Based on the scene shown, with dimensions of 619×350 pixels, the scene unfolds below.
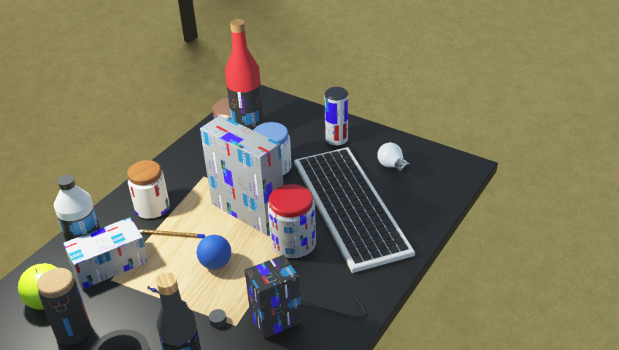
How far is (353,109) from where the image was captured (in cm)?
312.9

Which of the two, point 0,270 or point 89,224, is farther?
point 0,270

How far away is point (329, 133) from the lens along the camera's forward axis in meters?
1.703

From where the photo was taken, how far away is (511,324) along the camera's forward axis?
87.45 inches

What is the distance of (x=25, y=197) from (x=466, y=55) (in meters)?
2.007

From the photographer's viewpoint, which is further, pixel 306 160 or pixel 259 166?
pixel 306 160

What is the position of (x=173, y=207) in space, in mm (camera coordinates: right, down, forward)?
(-289, 69, 1575)

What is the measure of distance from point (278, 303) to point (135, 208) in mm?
443

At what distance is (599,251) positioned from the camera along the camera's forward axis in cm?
244.2

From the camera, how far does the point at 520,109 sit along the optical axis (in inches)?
121.61

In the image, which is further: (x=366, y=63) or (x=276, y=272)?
(x=366, y=63)

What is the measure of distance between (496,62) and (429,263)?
84.59 inches

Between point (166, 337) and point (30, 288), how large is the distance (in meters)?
0.332

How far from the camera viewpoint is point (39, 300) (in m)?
1.322

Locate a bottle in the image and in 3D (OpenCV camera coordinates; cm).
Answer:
[243, 81], at (-14.4, -20.5, 161.9)

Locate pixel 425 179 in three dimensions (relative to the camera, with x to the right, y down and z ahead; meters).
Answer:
(0.252, 0.009, 1.620)

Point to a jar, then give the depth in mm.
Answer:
[148,189], 1492 mm

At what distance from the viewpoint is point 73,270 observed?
56.24 inches

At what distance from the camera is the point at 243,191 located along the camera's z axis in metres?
1.468
